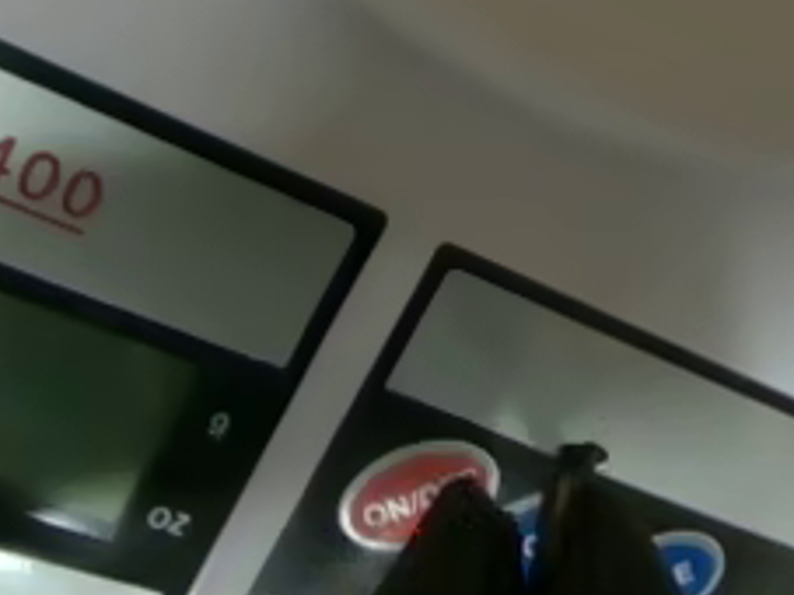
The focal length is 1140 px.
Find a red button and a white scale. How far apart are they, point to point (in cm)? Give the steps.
Red button: pixel (393, 488), depth ≈ 11.0 cm
White scale: pixel (5, 278), depth ≈ 9.4 cm
Difference across the image ≈ 3.7 cm
Depth difference = 11.0 - 9.4 = 1.6 cm
Total distance = √(difference across the image² + depth difference²) = √(3.7² + 1.6²) = 4.0 cm
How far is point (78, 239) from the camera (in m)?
0.095
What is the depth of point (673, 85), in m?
0.102
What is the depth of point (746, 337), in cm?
11.7
